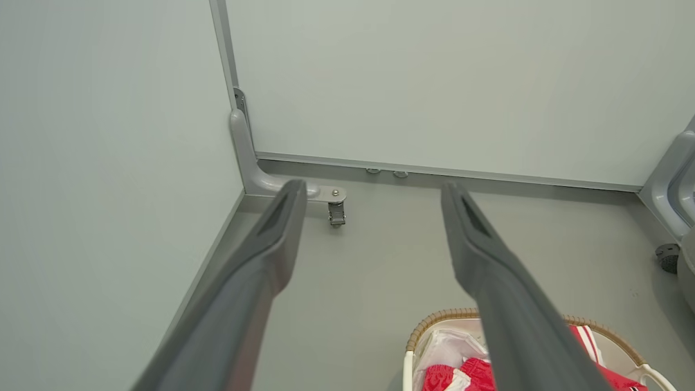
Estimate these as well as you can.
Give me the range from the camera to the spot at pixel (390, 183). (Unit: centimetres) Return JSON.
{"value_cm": 85.3}
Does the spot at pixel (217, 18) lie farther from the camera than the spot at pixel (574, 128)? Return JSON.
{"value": false}
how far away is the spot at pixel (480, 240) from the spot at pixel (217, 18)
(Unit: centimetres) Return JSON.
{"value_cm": 55.9}
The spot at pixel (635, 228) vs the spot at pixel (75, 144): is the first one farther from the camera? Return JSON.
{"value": true}
